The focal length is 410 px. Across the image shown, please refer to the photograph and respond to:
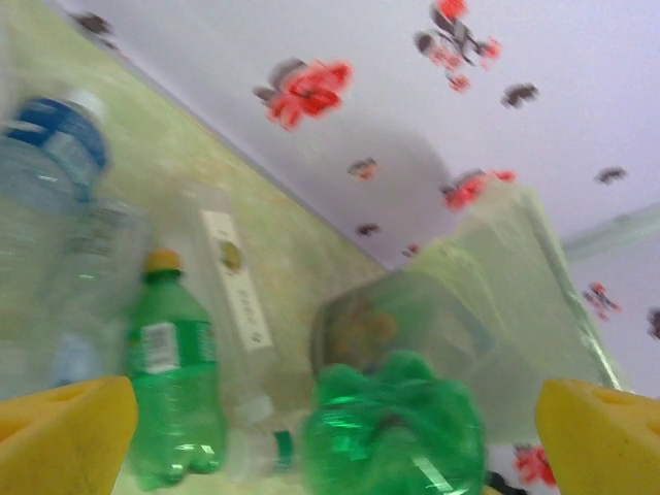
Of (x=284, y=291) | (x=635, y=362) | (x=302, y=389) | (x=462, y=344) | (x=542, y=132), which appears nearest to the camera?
(x=462, y=344)

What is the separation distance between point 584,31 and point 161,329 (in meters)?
0.544

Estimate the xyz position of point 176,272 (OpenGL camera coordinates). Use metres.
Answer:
(-0.118, -0.020, -0.310)

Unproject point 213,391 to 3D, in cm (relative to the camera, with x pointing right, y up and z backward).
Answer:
(-8.0, -9.9, -27.7)

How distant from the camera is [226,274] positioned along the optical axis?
1.082 feet

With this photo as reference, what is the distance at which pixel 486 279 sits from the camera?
14.38 inches

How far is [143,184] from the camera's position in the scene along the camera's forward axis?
371 mm

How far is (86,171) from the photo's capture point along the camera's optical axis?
26.2cm

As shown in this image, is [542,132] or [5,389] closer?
[5,389]

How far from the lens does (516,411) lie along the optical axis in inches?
14.51

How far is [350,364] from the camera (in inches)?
17.48

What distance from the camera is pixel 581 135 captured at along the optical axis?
1.941 feet

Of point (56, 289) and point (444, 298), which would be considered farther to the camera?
point (444, 298)

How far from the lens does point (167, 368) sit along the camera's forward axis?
259 mm

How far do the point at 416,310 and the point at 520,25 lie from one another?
1.120 feet

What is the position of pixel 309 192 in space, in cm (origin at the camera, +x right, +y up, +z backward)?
(-3.1, 8.6, -63.4)

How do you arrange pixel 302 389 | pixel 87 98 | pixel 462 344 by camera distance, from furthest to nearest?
pixel 302 389, pixel 462 344, pixel 87 98

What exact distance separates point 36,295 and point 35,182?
66mm

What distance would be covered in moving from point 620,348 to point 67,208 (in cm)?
84.1

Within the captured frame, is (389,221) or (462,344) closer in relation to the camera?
(462,344)

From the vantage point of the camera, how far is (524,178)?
0.658 m

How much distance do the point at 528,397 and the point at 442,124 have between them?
362 millimetres

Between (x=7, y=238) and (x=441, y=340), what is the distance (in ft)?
1.131
